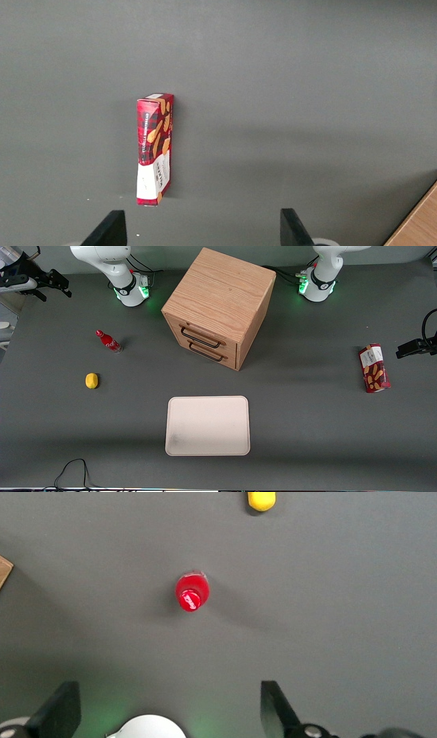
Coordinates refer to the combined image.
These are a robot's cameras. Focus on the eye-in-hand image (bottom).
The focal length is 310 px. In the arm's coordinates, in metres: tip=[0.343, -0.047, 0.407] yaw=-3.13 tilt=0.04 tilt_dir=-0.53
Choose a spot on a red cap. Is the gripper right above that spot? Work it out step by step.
Red cap: at (190, 593)
Going straight down, the gripper lands at: (185, 603)
Gap right in the picture ≈ 0.006 m
Gap up in the picture ≈ 0.012 m
Picture right, in the arm's axes = (cos(yaw), sin(yaw)) = (cos(-3.13), sin(-3.13)) = (-1.000, -0.012)
Picture up, in the arm's axes = (-sin(yaw), cos(yaw)) = (0.012, -1.000)
Move = gap right × picture right + gap up × picture up = 0.006 × (-1.000, -0.012) + 0.012 × (0.012, -1.000) = (-0.006, -0.012) m
Target = tip + move = (0.343, -0.047) + (-0.006, -0.012) = (0.337, -0.059) m
Length of the move = √((-0.006)² + (-0.012)²) = 0.013 m
Lined up (within 0.02 m)? 0.013 < 0.02, so yes
